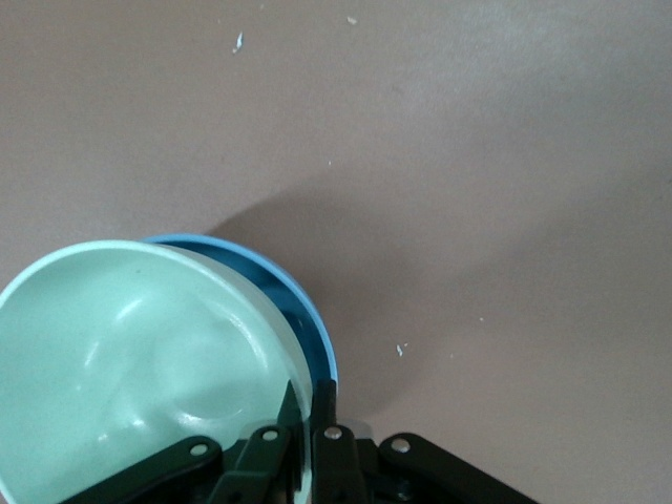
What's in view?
A pale green bowl, a blue bowl, a black gripper and a brownish surface with small white flecks.

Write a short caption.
Gripper holding a bowl

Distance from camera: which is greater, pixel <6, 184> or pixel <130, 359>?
Pixel <6, 184>.

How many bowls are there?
There are two bowls.

